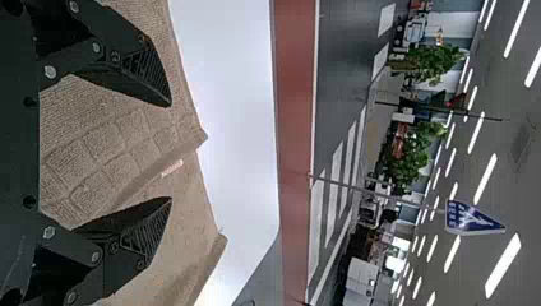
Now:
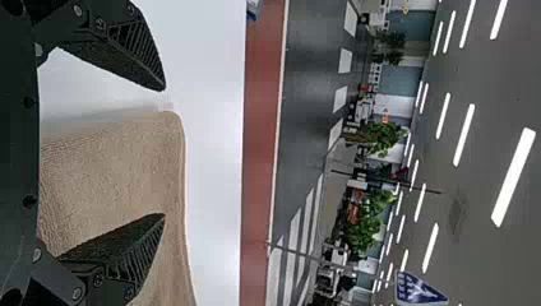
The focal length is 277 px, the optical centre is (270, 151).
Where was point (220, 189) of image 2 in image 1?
[242, 66]
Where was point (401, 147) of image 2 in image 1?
[456, 74]
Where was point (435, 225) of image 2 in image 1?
[493, 155]
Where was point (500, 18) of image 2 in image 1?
out of view
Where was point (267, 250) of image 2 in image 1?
[309, 182]
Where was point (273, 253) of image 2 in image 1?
[315, 185]
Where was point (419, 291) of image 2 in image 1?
[472, 219]
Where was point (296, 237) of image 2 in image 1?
[338, 171]
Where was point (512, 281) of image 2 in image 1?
out of view
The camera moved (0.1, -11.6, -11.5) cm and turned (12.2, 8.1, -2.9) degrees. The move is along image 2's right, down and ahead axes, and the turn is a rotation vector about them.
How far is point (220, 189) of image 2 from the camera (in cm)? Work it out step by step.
In image 1: (242, 66)
Lens distortion: small
Corrected for the turn = (242, 66) rotated by (-12.2, -8.1, 2.9) degrees = (206, 124)
Disparity in y = 124 − 189 = -65 px
Pixels from centre = 124 − 151 = -27 px
Depth = (focal length × move down − pixels from centre × move ahead) / disparity = (277 × (-11.6) − (-27) × (-11.5)) / (-65) = (-3213.2 − 310.5) / (-65) = -3523.7 / (-65) = 54.2 cm
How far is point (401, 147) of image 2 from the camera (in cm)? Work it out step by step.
In image 1: (456, 74)
Lens distortion: small
Corrected for the turn = (456, 74) rotated by (-12.2, -8.1, 2.9) degrees = (401, 146)
Disparity in y = 146 − 147 = -1 px, too small to triangulate
Depth ≈ 1430.8 cm
